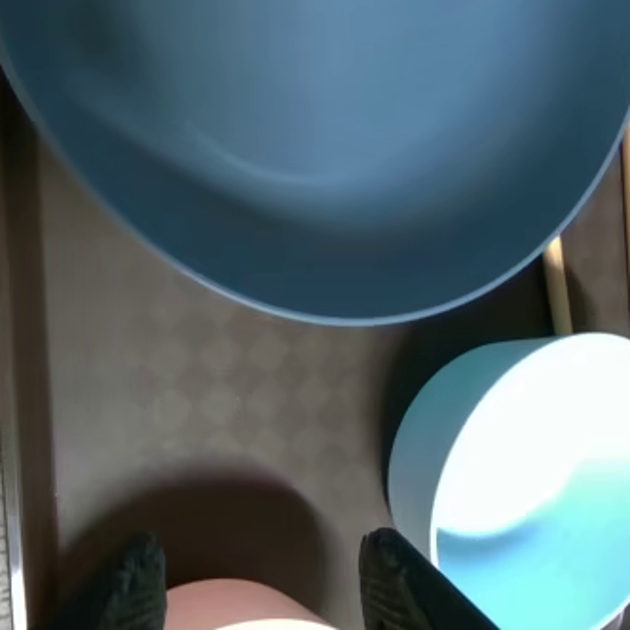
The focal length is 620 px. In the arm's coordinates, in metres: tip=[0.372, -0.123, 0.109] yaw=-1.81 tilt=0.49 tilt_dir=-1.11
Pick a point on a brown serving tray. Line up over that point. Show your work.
Brown serving tray: pixel (200, 414)
Going straight down, the gripper lands at: (120, 397)
Offset right in the image ≈ 0.027 m
Offset up in the image ≈ -0.008 m
Image right, in the arm's axes = (cos(yaw), sin(yaw)) = (cos(-1.81), sin(-1.81)) = (-0.237, -0.972)
Image up, in the arm's axes = (-sin(yaw), cos(yaw)) = (0.972, -0.237)
Move = offset right × image right + offset up × image up = 0.027 × (-0.237, -0.972) + (-0.008) × (0.972, -0.237) = (-0.014, -0.024) m
Goal = tip + move = (0.372, -0.123) + (-0.014, -0.024) = (0.358, -0.147) m
Length of the move = √((-0.014)² + (-0.024)²) = 0.028 m
Already lined up (within 0.02 m)? 0.028 ≥ 0.02, so no
